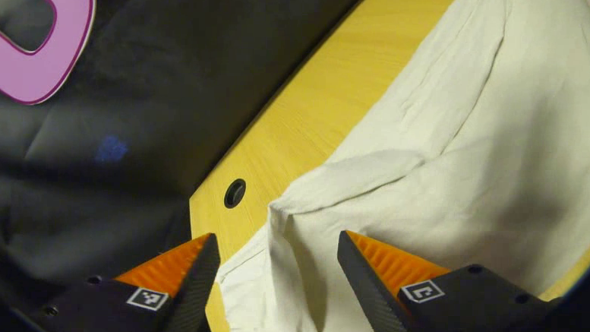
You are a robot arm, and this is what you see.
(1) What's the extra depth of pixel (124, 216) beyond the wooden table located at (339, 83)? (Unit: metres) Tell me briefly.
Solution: Approximately 0.07 m.
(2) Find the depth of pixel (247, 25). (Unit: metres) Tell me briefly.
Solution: Roughly 0.34 m from the viewpoint.
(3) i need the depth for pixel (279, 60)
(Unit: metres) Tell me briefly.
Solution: Roughly 0.41 m.
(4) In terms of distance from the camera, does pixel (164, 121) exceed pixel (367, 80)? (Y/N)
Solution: Y
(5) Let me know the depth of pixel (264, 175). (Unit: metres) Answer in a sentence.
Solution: Pixel (264, 175) sits about 0.35 m away.
